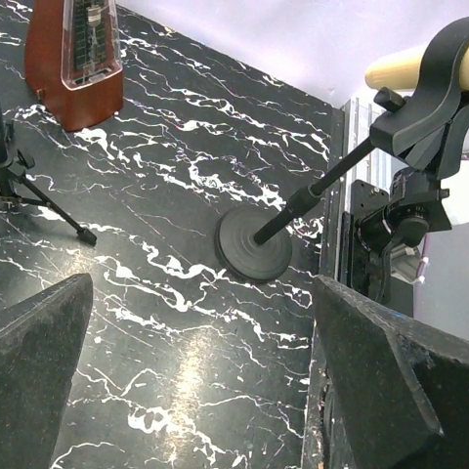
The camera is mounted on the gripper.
Input: Is the brown metronome @ [73, 67] in the direction the gripper goes when it moves right in the camera image? Format: JSON
Output: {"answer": "no"}
Input: For the shortest reach from an image edge to the brown metronome @ [73, 67], should the arm enter from the right or left edge? Format: JSON
Output: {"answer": "left"}
Input: Would panning the wrist camera slightly left bring the tripod stand @ [6, 163] nearer the image centre? Format: JSON
Output: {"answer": "yes"}
